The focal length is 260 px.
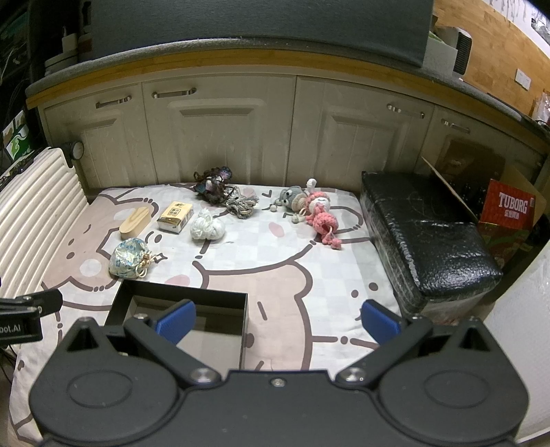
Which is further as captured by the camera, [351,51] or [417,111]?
[417,111]

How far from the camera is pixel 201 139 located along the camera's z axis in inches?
22.01

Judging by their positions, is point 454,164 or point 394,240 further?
point 454,164

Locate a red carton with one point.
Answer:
(508, 209)

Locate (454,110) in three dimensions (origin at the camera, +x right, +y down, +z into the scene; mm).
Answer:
(447, -326, 485)

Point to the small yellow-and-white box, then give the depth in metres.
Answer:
[174, 217], 0.501 metres

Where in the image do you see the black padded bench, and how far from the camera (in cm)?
(426,233), 45.0 cm

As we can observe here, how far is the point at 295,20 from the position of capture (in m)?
0.345

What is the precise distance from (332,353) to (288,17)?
585 millimetres

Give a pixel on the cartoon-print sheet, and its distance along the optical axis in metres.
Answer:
(275, 275), 0.451 metres

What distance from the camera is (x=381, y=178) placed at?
58.4 cm

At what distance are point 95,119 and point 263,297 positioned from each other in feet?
1.977

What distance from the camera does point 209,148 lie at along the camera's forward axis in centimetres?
57.7

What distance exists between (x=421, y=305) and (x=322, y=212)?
0.886ft

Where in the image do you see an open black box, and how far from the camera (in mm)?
(220, 329), 362 mm

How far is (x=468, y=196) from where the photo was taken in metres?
0.589

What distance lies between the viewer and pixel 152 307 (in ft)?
1.211

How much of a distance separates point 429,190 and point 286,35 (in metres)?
0.482

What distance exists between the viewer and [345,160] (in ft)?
2.007

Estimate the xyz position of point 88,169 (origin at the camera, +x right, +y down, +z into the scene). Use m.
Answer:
(-0.560, -0.196, 0.563)

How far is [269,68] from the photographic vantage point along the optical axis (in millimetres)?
438
